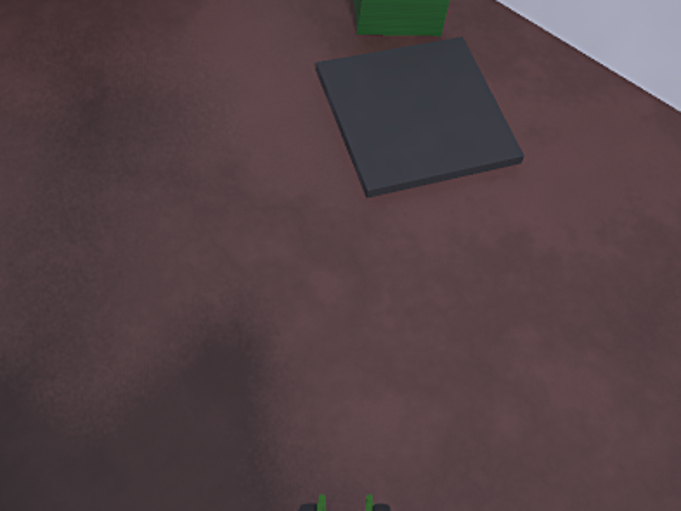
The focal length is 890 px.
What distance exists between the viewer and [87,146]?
0.274m

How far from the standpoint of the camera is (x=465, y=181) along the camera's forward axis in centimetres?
27.9

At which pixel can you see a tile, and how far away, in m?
(416, 116), 0.285 m

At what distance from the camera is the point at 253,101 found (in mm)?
288

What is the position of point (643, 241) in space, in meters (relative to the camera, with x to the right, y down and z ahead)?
(0.095, -0.004, 0.272)

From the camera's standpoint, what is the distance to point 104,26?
299 mm

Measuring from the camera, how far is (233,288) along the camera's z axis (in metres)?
0.253

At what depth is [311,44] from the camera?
30.3 cm

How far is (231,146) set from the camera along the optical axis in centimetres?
27.8

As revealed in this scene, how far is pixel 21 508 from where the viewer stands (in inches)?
8.64

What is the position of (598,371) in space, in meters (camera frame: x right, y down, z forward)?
(0.073, 0.033, 0.249)
